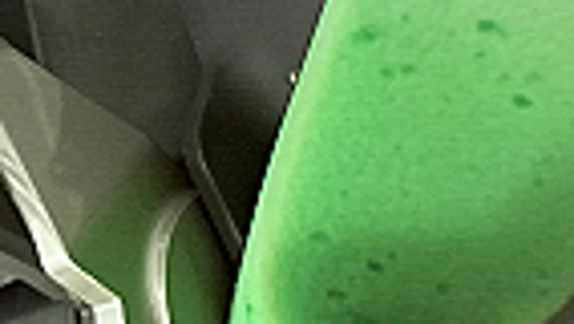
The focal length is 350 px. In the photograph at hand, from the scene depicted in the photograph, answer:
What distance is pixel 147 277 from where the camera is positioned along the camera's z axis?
0.130 meters

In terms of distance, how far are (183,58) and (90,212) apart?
5.62 inches

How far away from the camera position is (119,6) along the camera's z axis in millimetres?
272

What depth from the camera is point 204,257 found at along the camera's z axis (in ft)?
0.508

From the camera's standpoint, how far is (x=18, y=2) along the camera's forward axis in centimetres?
32.8

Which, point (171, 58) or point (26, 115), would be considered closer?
point (26, 115)

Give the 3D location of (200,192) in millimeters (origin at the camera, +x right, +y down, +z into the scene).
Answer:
(-41, 14, 162)

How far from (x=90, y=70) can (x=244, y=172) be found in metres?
0.198

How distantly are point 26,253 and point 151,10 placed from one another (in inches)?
7.81

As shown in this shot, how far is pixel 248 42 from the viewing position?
0.195 meters

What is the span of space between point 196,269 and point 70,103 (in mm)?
91

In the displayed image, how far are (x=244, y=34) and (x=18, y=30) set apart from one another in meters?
0.267

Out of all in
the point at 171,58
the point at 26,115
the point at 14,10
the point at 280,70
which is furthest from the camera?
the point at 14,10

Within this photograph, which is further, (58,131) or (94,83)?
(94,83)

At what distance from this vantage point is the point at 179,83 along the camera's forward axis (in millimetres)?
241

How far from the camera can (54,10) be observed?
1.030 ft

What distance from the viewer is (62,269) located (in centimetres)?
11.5

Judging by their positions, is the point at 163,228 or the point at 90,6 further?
the point at 90,6

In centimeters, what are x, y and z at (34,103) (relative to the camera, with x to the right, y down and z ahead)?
(-10.4, -2.4, 13.8)

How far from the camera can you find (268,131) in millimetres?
198

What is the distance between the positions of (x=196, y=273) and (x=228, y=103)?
0.285ft

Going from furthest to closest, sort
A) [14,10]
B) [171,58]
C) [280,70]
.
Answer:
[14,10] → [171,58] → [280,70]

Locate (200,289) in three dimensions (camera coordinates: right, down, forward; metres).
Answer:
(-0.037, 0.054, 0.146)
